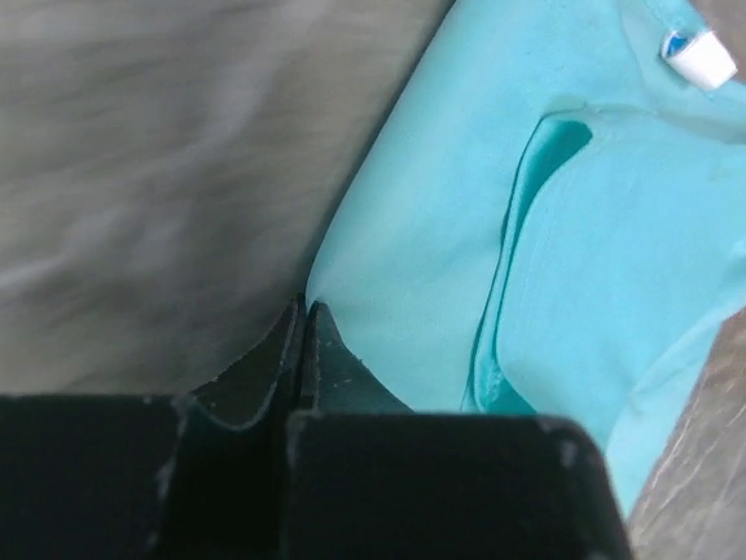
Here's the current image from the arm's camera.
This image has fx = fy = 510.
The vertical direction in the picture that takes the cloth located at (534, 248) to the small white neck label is up.
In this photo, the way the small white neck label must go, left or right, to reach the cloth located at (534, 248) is left.
